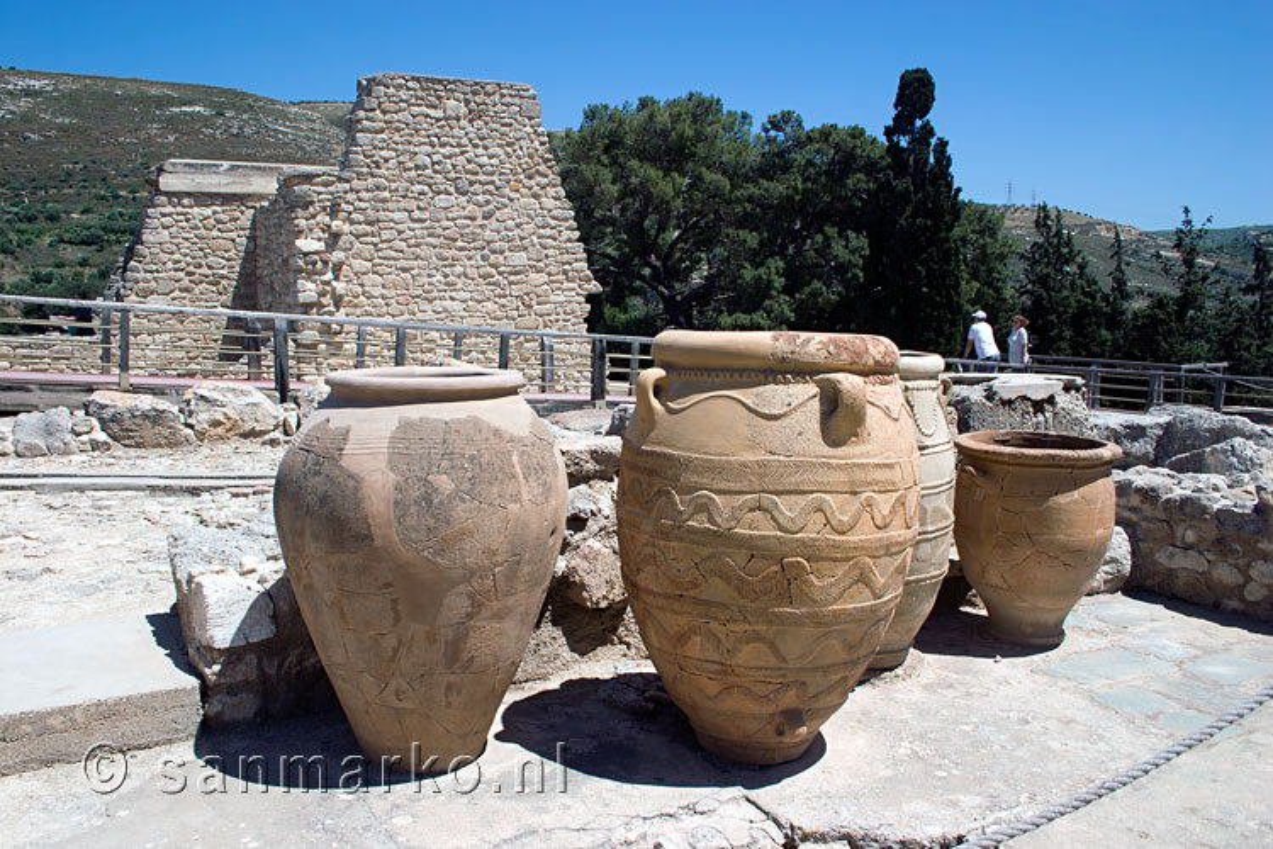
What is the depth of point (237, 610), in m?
2.87
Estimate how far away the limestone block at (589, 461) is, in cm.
364.8
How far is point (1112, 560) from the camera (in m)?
5.04
